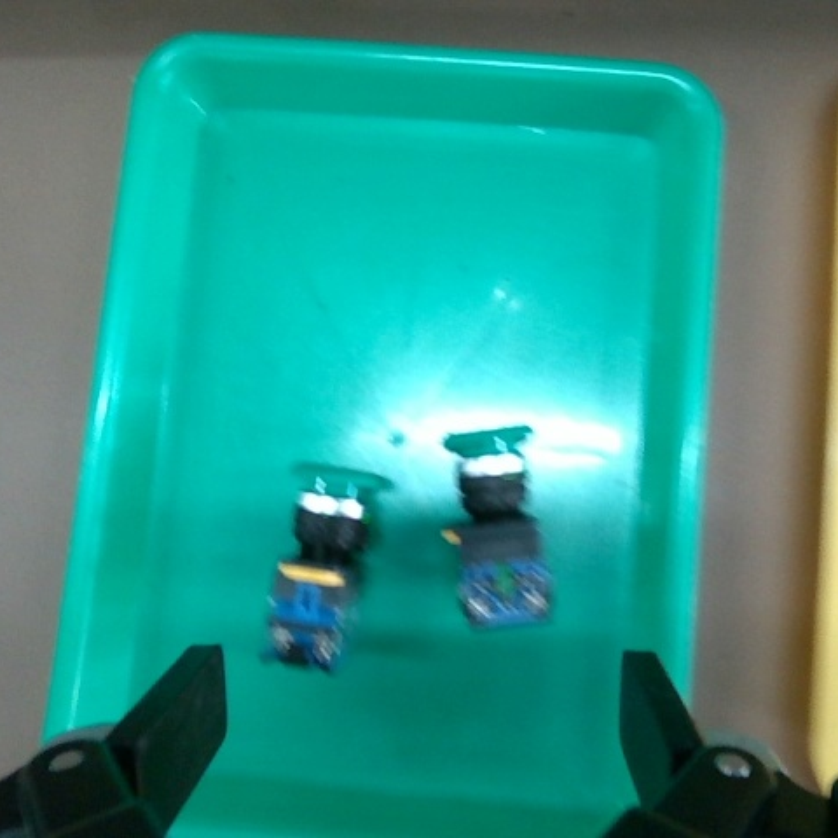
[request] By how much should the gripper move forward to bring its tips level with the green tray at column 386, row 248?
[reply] Around 0.155 m forward.
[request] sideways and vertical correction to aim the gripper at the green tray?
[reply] That's 0.027 m to the left and 0.121 m up.
